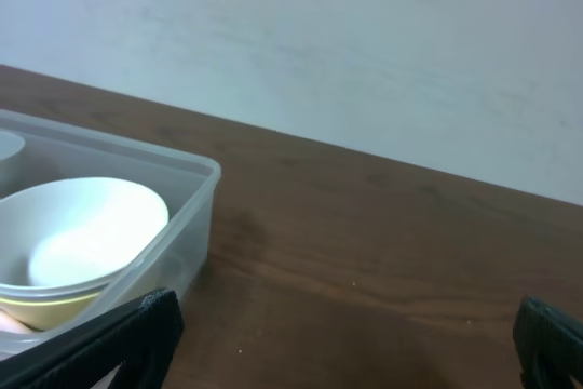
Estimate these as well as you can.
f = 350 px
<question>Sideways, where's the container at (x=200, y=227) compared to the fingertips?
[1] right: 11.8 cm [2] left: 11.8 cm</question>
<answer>[2]</answer>
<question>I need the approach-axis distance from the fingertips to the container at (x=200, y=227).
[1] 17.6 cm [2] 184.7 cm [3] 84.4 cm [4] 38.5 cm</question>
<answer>[1]</answer>
